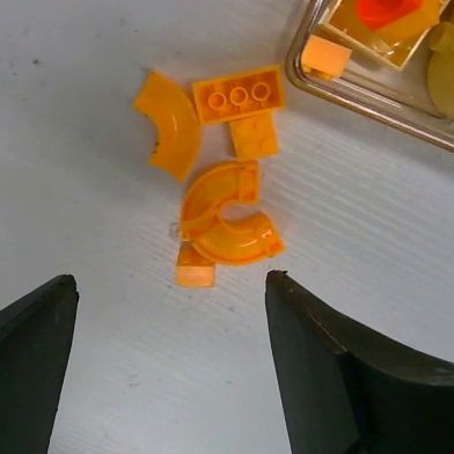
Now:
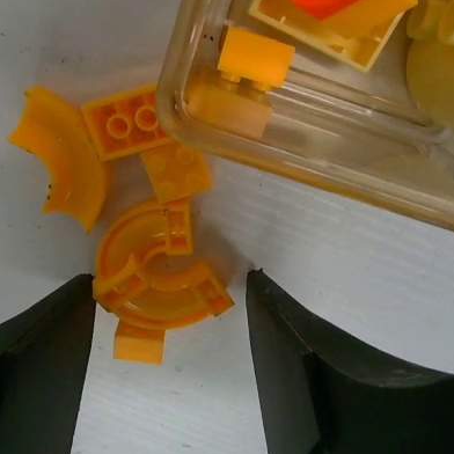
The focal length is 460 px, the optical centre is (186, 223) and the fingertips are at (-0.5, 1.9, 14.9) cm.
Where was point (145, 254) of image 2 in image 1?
[221, 202]
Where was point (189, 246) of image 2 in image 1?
[256, 198]
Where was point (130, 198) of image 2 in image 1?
[214, 158]
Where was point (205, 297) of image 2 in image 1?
[264, 241]
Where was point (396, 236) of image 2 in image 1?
[413, 204]
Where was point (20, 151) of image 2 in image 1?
[138, 114]
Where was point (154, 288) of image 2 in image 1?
[227, 229]
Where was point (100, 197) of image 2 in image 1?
[193, 155]
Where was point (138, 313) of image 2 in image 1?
[209, 249]
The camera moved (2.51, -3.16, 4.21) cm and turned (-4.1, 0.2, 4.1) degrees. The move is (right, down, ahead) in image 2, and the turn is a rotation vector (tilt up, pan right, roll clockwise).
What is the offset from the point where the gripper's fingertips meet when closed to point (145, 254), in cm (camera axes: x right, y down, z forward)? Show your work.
In image 1: (221, 202)
Lens distortion: small
With the camera's turn undone = (221, 202) rotated by (4.1, -0.2, -4.1) degrees = (217, 166)
Shift in y = 166 - 254 = -88 px
Pixels from centre = 166 - 223 = -57 px
Depth = (focal length × move down - pixels from centre × move ahead) / shift = (460 × (-3.16) - (-57) × 4.21) / (-88) = (-1453.6 - (-239.97)) / (-88) = -1213.63 / (-88) = 13.8 cm
Right of the camera = (x - centre x) × depth / focal length = (145 - 186) × 13.8 / 460 = -1.2 cm
Down from the camera = (y - centre y) × depth / focal length = (254 - 223) × 13.8 / 460 = 0.9 cm
Offset = (right, down, depth) - fingertips = (-1.2, 0.9, 13.8) - (-0.5, 1.9, 14.9) = (-0.7, -1.0, -1.1) cm
Between the fingers? maybe
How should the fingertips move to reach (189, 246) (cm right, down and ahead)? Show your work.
In image 1: (256, 198)
Lens distortion: small
With the camera's turn undone = (256, 198) rotated by (4.1, -0.2, -4.1) degrees = (252, 160)
Shift in y = 160 - 246 = -86 px
Pixels from centre = 160 - 223 = -63 px
Depth = (focal length × move down - pixels from centre × move ahead) / shift = (460 × (-3.16) - (-63) × 4.21) / (-86) = (-1453.6 - (-265.23)) / (-86) = -1188.37 / (-86) = 13.8 cm
Right of the camera = (x - centre x) × depth / focal length = (189 - 186) × 13.8 / 460 = 0.1 cm
Down from the camera = (y - centre y) × depth / focal length = (246 - 223) × 13.8 / 460 = 0.7 cm
Offset = (right, down, depth) - fingertips = (0.1, 0.7, 13.8) - (-0.5, 1.9, 14.9) = (0.6, -1.2, -1.1) cm
Between the fingers? maybe
